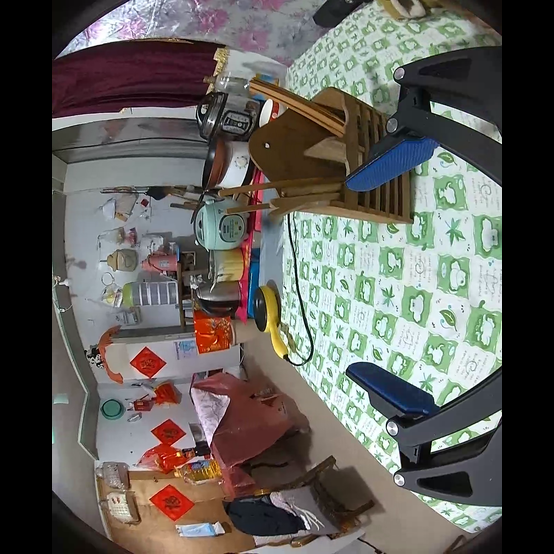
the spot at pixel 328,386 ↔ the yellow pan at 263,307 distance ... 340 millimeters
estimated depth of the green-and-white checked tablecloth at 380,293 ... 288 millimeters
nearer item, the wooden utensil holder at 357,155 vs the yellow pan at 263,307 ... the wooden utensil holder
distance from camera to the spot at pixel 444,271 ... 196 millimeters
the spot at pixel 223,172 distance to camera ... 755 millimeters
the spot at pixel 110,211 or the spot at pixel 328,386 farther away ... the spot at pixel 110,211
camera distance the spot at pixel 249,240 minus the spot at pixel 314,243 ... 448 millimeters
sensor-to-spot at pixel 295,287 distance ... 534 millimeters
